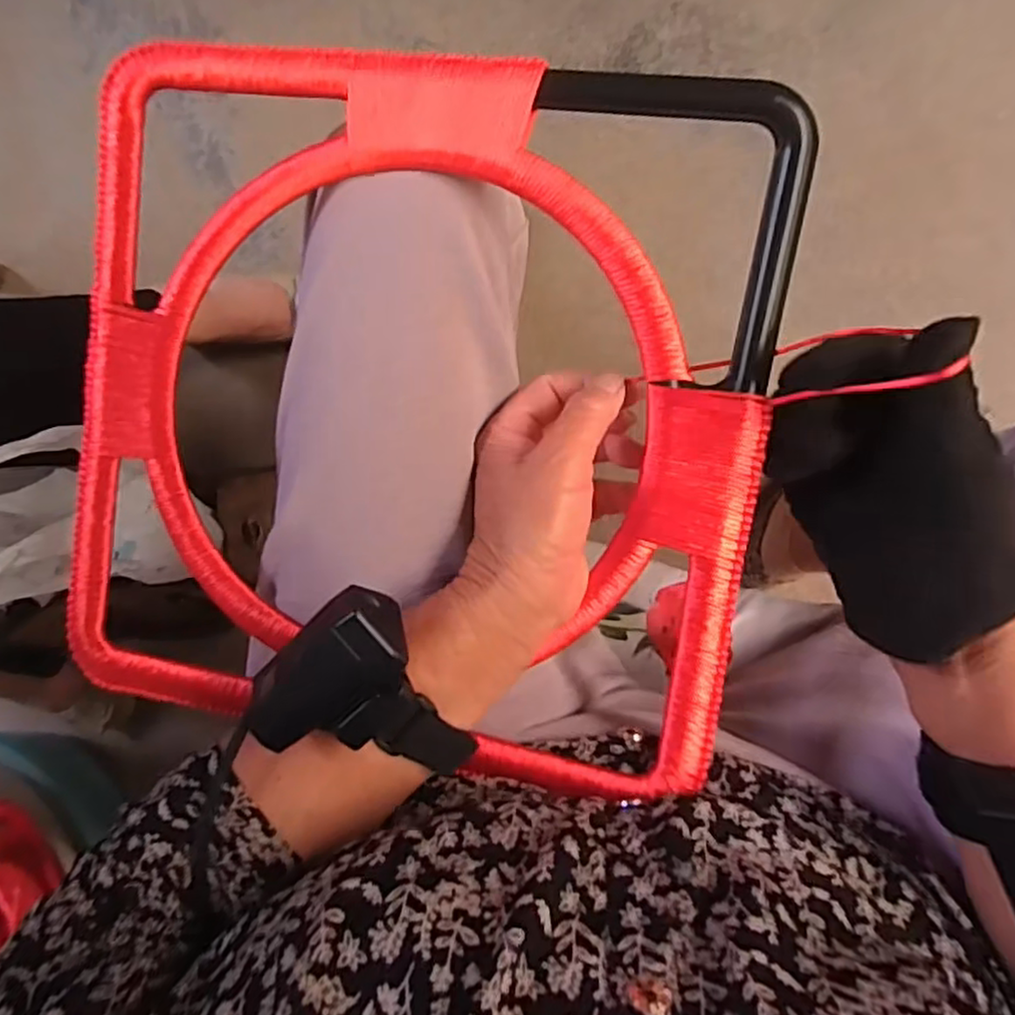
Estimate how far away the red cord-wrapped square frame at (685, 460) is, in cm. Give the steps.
Endpoints: (84, 417), (767, 417)
Real size: about 33.1 cm
Size in pixels = 767 - 84 = 683 px
Focal length: about 670 px
Distance = focal length * real size / size in pixels = 670 * 33.1 / 683 = 32.5 cm
